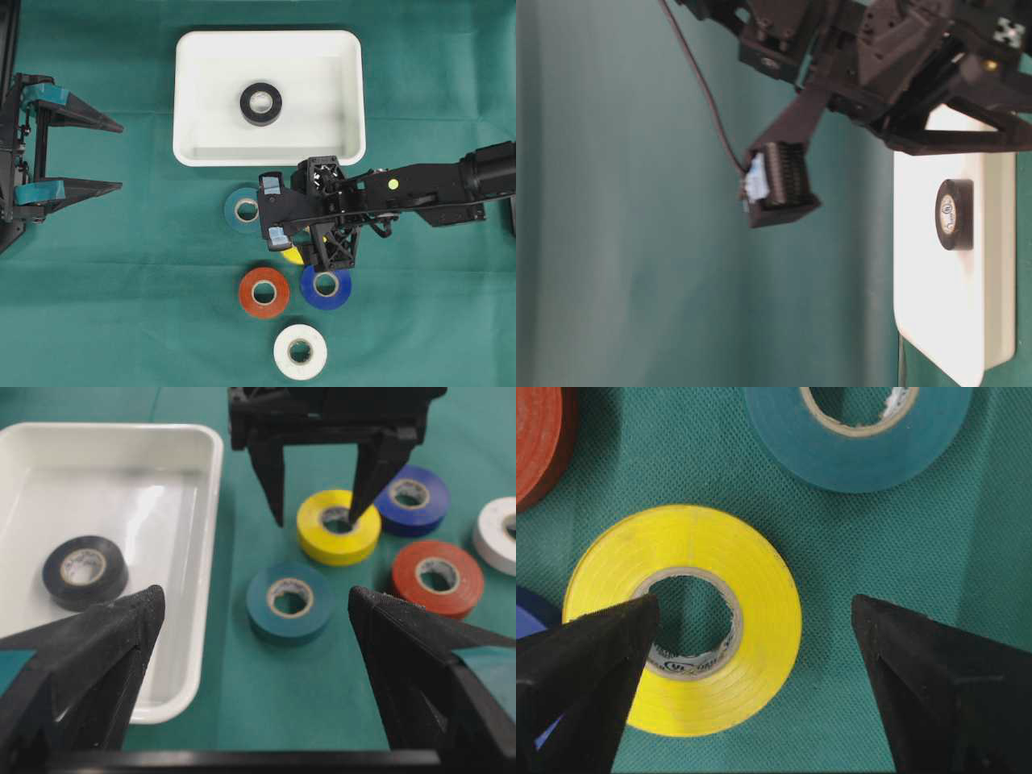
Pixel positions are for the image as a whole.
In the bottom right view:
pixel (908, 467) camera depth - 6.7 in
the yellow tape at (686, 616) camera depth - 7.5 in
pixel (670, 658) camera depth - 7.4 in
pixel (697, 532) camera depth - 6.7 in
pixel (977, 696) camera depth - 3.2 in
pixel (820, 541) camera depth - 7.5 in
